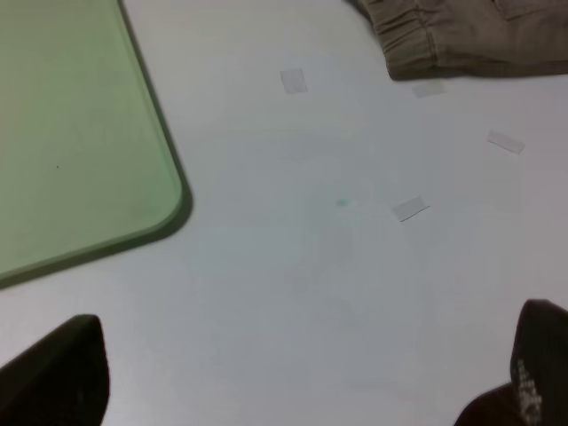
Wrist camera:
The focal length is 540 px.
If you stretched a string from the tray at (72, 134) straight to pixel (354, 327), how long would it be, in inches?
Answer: approximately 10.6 inches
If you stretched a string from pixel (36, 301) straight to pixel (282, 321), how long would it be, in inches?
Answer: approximately 6.5 inches
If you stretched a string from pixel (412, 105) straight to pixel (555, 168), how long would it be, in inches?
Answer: approximately 4.9 inches
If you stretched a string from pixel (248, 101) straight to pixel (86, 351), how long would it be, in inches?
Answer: approximately 15.3 inches
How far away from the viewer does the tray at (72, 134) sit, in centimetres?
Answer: approximately 43.9 centimetres
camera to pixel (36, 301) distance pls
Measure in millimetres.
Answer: approximately 364 millimetres
